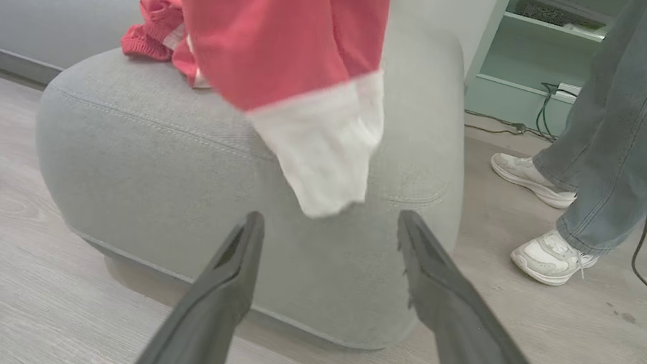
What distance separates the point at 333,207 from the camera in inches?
11.47

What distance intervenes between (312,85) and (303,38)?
0.03 metres

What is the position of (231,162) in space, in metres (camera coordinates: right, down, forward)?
(-0.104, -0.022, 0.383)

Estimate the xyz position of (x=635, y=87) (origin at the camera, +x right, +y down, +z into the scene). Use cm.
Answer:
(61.2, -18.7, 61.1)

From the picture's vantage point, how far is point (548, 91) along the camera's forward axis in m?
1.49

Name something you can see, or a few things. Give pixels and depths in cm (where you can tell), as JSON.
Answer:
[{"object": "hanging garment", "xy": [273, 32]}, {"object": "seat", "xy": [176, 169], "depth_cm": 40.4}]

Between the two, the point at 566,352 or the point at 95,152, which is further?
the point at 566,352

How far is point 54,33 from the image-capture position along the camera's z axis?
3.076ft

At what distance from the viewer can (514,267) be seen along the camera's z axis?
79.8cm

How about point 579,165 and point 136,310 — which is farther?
point 579,165

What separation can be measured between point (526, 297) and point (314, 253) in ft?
1.97

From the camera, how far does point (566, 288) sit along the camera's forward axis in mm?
770

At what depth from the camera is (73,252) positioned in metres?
0.64

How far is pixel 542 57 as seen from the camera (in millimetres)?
1485

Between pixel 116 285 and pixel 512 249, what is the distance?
2.918ft

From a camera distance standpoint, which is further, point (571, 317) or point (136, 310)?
point (571, 317)

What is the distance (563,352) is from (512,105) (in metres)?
1.22

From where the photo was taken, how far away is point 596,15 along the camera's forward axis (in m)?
1.30
